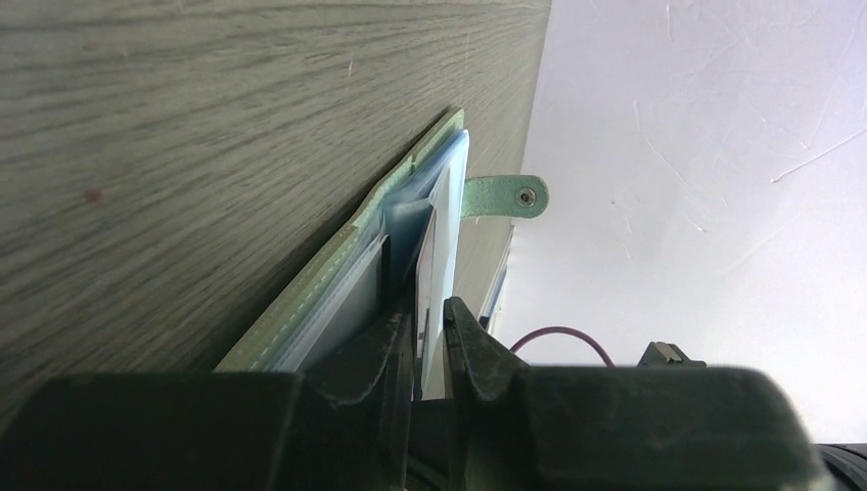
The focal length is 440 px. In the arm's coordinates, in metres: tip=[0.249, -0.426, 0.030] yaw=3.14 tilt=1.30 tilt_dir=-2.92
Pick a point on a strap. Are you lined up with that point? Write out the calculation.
Strap: pixel (498, 194)
Going straight down, the gripper lands at: (385, 292)
Gap right in the picture ≈ 0.088 m
Gap up in the picture ≈ -0.008 m (as if seen from straight overhead; perspective puts the point's pixel above the landing spot)
Picture right, in the arm's axes = (cos(yaw), sin(yaw)) = (cos(3.14), sin(3.14)) = (-1.000, 0.002)
Picture up, in the arm's axes = (-sin(yaw), cos(yaw)) = (-0.002, -1.000)
Move = gap right × picture right + gap up × picture up = 0.088 × (-1.000, 0.002) + (-0.008) × (-0.002, -1.000) = (-0.088, 0.008) m
Goal = tip + move = (0.249, -0.426) + (-0.088, 0.008) = (0.161, -0.418) m
Length of the move = √((-0.088)² + 0.008²) = 0.088 m
Lined up (within 0.02 m)? 0.088 ≥ 0.02, so no
